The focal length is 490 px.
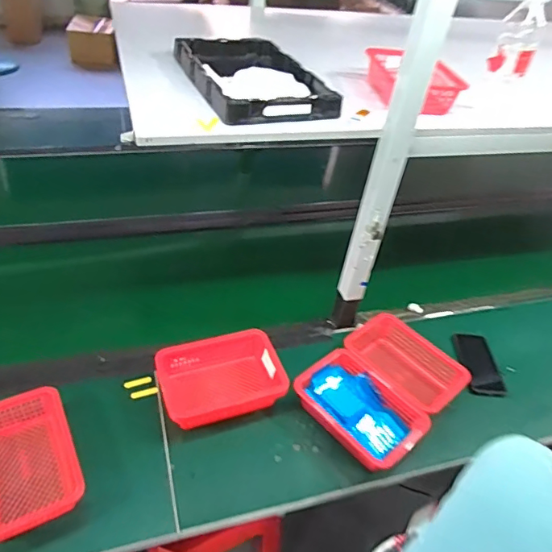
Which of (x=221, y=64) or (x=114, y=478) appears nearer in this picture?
(x=114, y=478)

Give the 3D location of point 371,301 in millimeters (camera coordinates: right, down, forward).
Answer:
(314, 85, 1614)

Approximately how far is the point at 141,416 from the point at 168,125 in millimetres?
525

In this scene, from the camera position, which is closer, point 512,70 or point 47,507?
point 47,507

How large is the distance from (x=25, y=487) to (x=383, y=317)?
2.407 ft

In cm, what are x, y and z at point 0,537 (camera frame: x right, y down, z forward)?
(-38.4, 36.5, 68.2)

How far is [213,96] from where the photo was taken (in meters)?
0.813

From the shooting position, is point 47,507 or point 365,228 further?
point 365,228

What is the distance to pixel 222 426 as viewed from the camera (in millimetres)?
880

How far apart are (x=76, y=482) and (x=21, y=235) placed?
954mm

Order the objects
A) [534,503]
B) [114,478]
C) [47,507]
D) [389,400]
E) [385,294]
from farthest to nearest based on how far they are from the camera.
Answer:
[385,294] > [389,400] > [114,478] > [47,507] > [534,503]

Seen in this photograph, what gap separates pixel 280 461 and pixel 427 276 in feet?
3.088

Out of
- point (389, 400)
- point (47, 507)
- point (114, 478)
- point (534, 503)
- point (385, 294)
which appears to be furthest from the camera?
point (385, 294)

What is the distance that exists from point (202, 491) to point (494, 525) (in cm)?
45.8

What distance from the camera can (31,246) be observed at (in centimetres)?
147.7

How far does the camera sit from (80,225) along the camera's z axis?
1484mm

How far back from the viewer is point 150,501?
0.843 meters

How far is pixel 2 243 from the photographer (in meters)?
1.423

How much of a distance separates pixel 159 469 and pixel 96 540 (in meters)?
0.153

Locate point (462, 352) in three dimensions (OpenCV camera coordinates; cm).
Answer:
(41.4, 16.9, 108.7)

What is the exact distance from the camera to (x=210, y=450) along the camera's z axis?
33.29 inches

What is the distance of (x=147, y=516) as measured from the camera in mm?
825

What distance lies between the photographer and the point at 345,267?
1.003m
